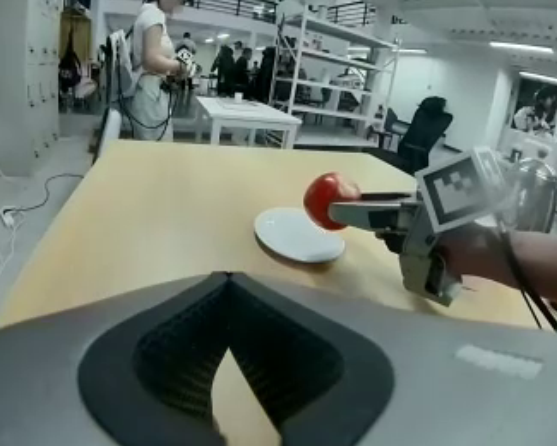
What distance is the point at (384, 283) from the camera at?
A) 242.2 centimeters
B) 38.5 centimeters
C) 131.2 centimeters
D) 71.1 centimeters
B)

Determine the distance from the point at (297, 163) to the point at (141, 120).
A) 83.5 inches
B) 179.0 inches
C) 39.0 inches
C)

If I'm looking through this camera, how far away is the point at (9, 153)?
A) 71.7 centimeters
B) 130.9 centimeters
B)

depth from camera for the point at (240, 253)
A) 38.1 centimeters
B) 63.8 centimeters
A)

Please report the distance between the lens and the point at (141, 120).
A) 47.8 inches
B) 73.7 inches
A)

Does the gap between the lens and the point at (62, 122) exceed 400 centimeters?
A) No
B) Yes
A)

